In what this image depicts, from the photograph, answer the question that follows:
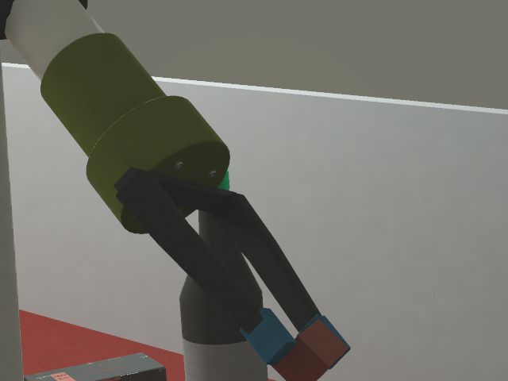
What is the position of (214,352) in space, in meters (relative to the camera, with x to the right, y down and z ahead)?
(-0.035, 0.146, 1.541)

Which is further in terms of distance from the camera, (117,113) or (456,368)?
(456,368)

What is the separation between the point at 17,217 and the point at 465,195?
2.571ft

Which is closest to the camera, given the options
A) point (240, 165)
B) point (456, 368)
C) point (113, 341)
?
point (456, 368)

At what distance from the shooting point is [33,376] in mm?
1735

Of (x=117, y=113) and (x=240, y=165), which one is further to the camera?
(x=240, y=165)

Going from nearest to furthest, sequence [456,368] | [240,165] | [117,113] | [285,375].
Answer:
[285,375] → [117,113] → [456,368] → [240,165]

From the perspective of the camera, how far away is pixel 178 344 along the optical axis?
203.1 centimetres

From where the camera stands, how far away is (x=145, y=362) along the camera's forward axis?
1.758 m

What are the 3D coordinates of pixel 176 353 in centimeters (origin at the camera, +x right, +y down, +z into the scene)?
(-9.2, 19.3, 203.5)

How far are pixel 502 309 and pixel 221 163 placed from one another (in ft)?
2.481

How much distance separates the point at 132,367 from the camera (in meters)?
1.745

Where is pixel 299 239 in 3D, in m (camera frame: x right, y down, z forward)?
(0.049, 0.052, 1.837)

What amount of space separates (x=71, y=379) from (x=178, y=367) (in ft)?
0.909

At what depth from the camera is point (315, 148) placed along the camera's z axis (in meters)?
1.792

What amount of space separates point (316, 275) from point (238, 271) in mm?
296

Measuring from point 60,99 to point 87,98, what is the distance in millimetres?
20

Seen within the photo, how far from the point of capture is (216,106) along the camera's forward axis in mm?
1899

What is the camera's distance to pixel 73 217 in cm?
214.4

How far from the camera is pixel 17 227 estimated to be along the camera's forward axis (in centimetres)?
224.3

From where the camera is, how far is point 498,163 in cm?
161.0

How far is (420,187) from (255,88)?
257 mm

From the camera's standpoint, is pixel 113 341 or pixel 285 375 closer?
pixel 285 375
